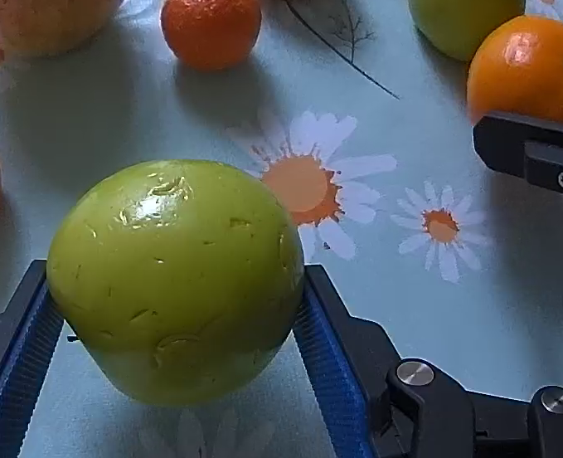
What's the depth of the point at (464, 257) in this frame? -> ~17.1 cm
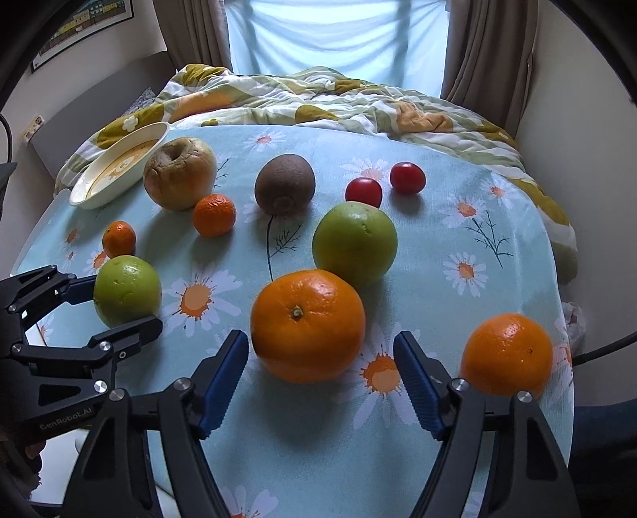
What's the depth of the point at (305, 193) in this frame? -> ~17.9 cm
